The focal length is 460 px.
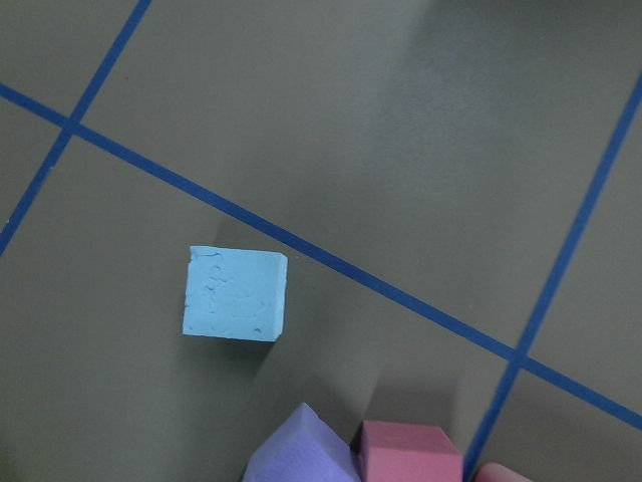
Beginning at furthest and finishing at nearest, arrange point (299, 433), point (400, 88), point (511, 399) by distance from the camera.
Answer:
point (400, 88), point (511, 399), point (299, 433)

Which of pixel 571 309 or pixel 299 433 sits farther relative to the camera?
pixel 571 309

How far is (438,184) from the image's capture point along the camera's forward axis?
373 millimetres

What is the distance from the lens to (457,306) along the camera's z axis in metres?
0.364

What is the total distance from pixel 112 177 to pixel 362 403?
10.52 inches

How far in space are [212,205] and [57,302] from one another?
5.63 inches

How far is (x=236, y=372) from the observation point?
1.176 feet

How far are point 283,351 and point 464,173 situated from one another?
20.3 centimetres

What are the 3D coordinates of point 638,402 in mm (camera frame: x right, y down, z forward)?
(245, 126, 356)

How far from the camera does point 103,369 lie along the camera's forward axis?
1.178 feet

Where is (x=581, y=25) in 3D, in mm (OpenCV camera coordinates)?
(217, -179, 385)

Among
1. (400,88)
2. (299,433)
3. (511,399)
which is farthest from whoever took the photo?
(400,88)

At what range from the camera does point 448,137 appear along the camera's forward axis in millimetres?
376

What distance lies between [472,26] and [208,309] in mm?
312

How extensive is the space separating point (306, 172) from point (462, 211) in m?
0.130

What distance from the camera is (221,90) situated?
381 millimetres

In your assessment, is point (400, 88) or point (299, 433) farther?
point (400, 88)

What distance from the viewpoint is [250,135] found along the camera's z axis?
378 millimetres

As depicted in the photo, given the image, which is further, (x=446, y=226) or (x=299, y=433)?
(x=446, y=226)

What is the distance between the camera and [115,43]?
1.262 feet

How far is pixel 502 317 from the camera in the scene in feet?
1.190

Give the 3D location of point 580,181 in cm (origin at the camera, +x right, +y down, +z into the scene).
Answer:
(20.9, -4.7, 37.2)

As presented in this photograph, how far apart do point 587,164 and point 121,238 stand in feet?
1.243
